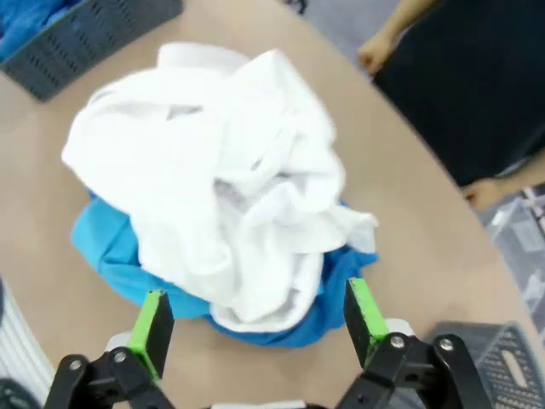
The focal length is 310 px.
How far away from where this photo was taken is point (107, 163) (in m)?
0.24

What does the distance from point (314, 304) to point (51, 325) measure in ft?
1.09

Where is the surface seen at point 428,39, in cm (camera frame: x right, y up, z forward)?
(27.5, 30.5, 43.4)

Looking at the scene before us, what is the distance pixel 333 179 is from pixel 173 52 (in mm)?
215

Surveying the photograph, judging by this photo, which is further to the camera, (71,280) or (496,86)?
(496,86)

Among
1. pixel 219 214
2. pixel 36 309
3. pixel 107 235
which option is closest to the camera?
pixel 219 214

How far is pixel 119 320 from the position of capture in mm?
318

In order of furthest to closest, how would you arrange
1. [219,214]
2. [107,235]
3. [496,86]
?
[496,86]
[107,235]
[219,214]

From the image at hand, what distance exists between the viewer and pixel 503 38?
303mm

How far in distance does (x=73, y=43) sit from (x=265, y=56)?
0.29 meters

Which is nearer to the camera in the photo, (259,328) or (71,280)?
(259,328)

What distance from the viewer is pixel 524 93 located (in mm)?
324

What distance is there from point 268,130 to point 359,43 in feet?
5.34

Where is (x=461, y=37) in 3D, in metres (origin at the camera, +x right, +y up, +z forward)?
(0.301, 0.279, 0.368)

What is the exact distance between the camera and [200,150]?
0.23 meters

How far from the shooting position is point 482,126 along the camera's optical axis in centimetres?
42.5

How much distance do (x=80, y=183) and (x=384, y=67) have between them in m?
0.61

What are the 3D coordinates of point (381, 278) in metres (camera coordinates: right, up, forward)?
(0.134, -0.080, 0.357)

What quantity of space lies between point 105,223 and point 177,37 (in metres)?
0.31

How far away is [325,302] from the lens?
0.29 meters

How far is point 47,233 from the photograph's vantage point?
327 mm

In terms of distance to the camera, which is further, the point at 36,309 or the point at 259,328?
the point at 36,309

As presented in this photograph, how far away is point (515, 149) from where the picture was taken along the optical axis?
40.4 cm
